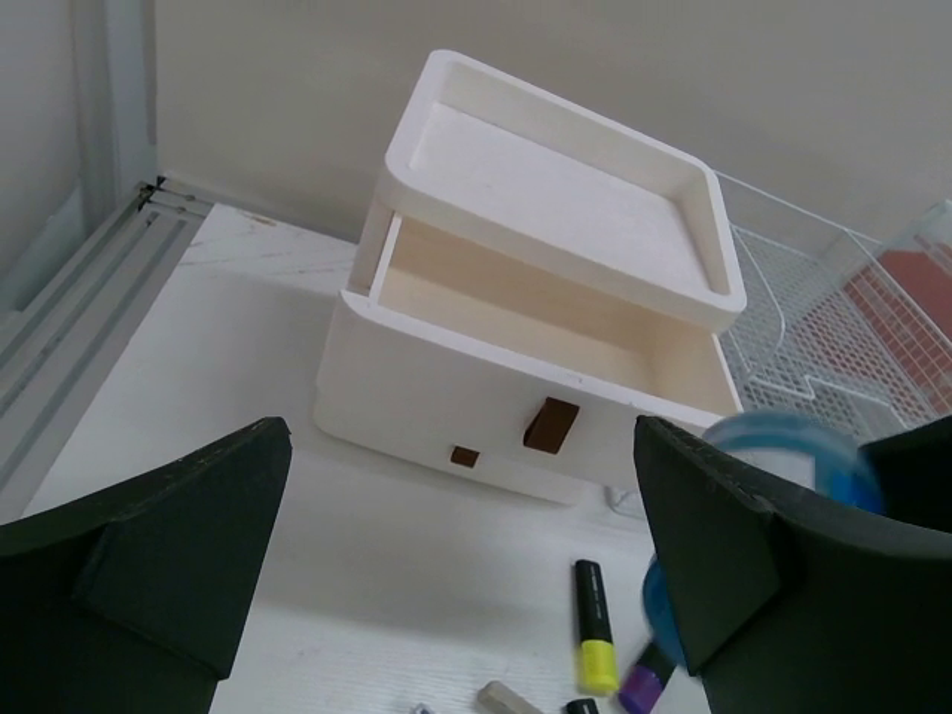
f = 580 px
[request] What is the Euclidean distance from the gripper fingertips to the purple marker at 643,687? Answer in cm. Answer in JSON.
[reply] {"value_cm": 39.7}
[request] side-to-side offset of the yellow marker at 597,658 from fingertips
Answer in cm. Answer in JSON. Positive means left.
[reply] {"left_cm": -9.7}
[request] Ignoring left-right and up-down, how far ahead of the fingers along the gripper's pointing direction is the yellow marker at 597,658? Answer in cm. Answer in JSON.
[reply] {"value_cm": 2.4}
